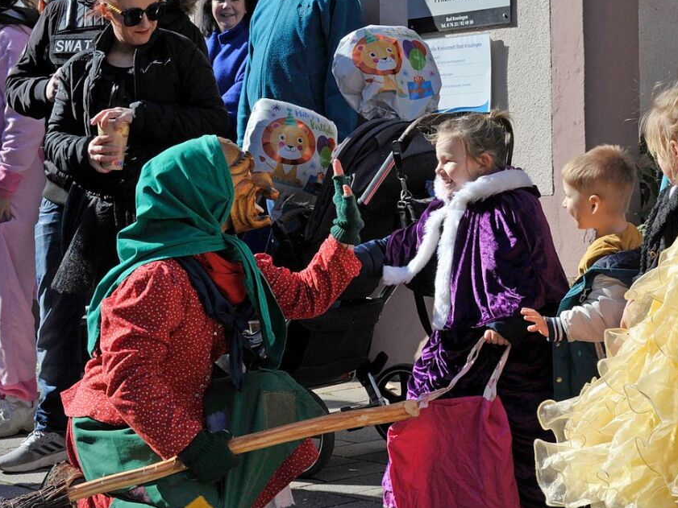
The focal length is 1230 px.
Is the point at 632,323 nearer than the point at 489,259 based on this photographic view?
Yes

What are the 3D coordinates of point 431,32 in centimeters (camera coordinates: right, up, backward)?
(53, 127, -705)

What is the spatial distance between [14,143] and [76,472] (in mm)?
2386

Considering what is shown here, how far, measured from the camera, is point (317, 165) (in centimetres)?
531

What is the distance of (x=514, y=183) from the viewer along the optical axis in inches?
165

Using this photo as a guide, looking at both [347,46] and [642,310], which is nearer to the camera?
[642,310]

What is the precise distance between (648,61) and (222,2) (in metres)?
2.34

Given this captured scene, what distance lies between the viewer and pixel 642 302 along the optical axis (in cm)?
337

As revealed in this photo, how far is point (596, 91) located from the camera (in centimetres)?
629

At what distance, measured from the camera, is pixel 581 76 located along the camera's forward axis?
6.28m

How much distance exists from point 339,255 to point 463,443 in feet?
2.45

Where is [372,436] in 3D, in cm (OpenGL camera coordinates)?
(16, -86, -581)

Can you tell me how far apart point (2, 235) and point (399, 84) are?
207 centimetres

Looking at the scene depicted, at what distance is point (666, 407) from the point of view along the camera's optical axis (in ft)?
10.2

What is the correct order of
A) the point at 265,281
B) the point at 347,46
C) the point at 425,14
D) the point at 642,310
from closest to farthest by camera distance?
the point at 642,310 < the point at 265,281 < the point at 347,46 < the point at 425,14

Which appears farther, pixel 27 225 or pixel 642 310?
pixel 27 225

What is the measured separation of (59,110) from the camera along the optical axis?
4.81 m

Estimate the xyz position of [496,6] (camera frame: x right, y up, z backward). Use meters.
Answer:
(0.85, 1.35, -6.70)

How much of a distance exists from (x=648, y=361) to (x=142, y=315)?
1460 mm

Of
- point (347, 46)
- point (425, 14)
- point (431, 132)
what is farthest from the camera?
point (425, 14)

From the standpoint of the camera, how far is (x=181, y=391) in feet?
12.4

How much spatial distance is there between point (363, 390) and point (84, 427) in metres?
3.38

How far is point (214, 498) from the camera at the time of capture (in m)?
3.64
